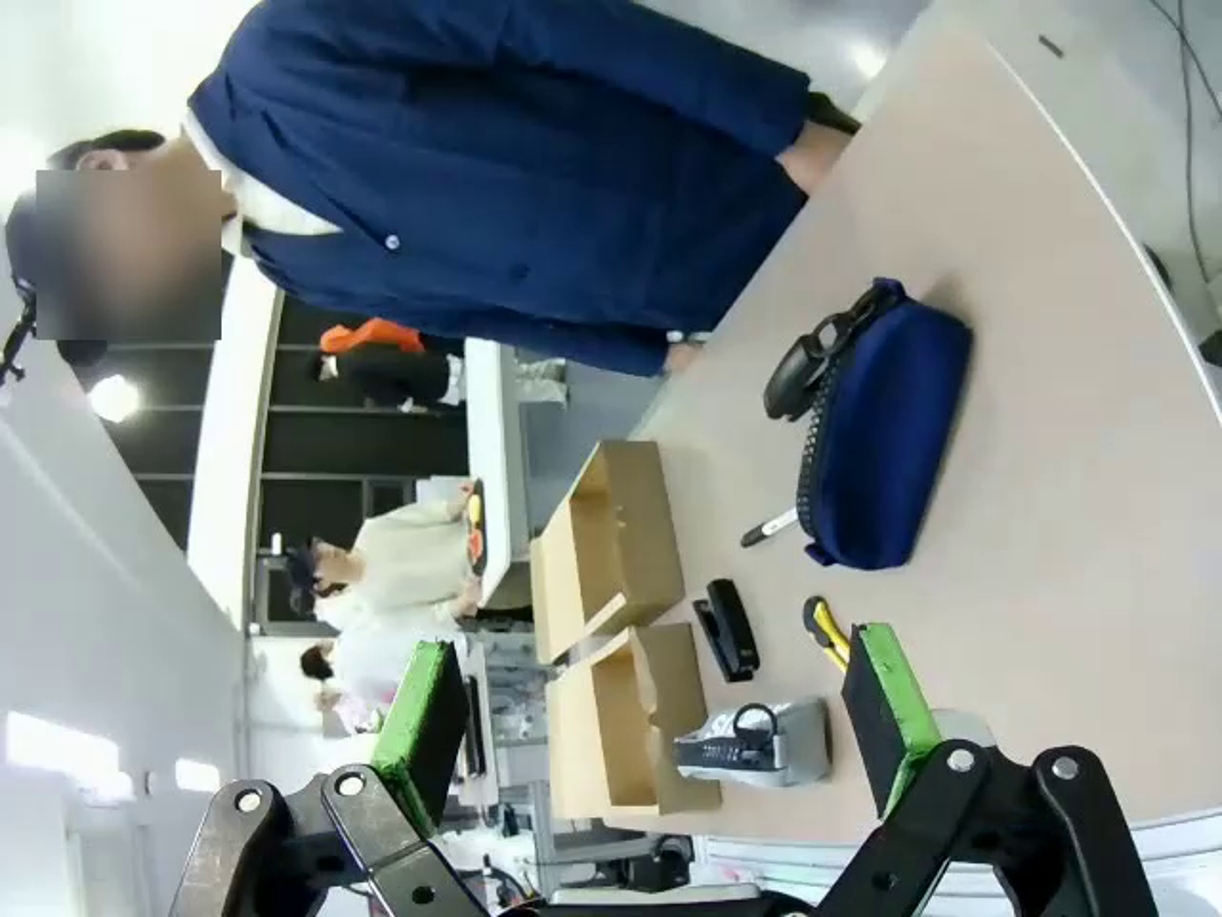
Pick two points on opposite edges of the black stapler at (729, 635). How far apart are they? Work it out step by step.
True size ≈ 11.9 cm
Edges: (709, 583), (747, 679)
Size in the image = √((747 - 709)² + (679 - 583)²) = 103 px
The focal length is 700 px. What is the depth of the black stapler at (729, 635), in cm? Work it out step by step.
Depth = focal length × true size / size in the image = 700 × 11.9 / 103 = 80.9 cm
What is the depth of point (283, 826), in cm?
8.7
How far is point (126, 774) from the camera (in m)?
2.476
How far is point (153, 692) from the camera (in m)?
3.043
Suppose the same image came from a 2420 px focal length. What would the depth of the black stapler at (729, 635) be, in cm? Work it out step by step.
Depth = focal length × true size / size in the image = 2420 × 11.9 / 103 = 279.6 cm
